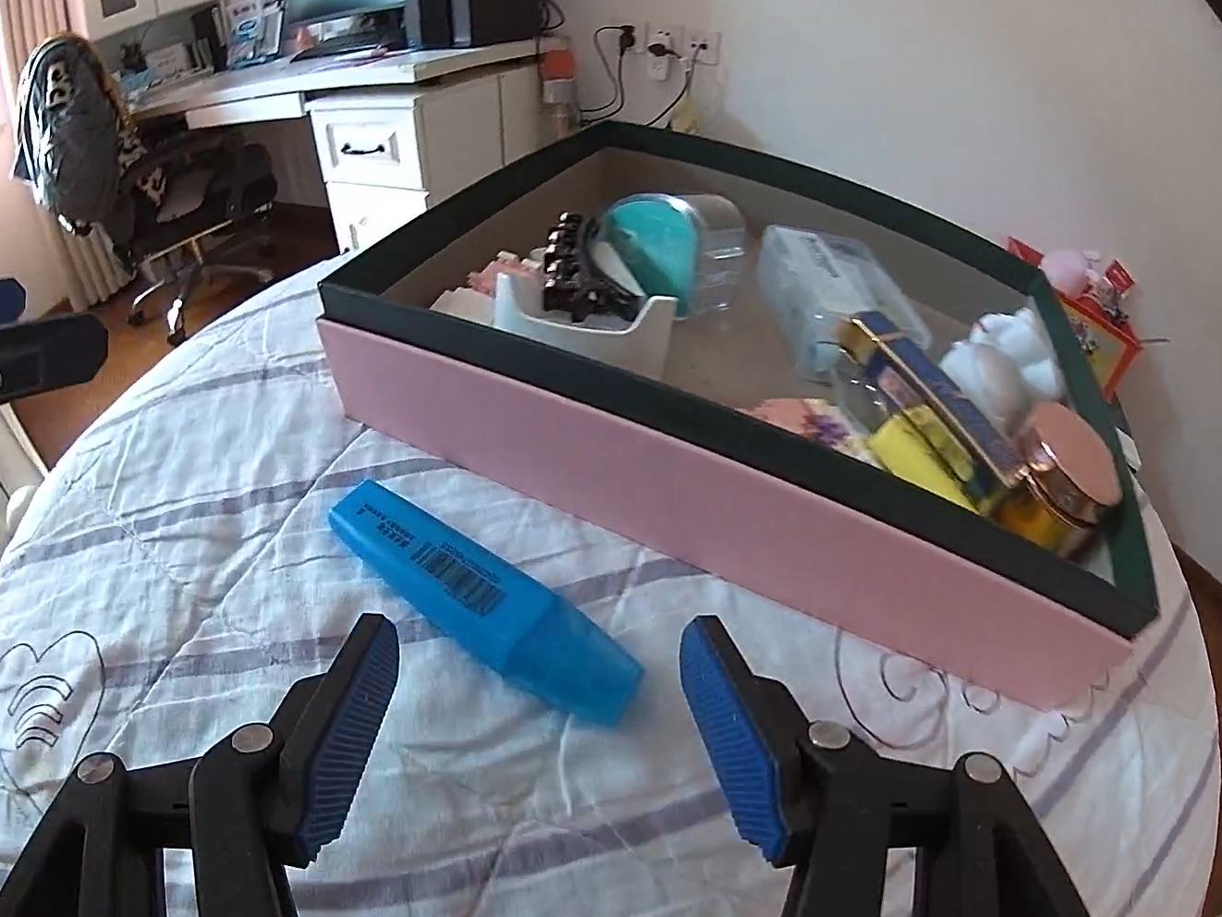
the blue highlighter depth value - 140mm
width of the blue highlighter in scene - 25mm
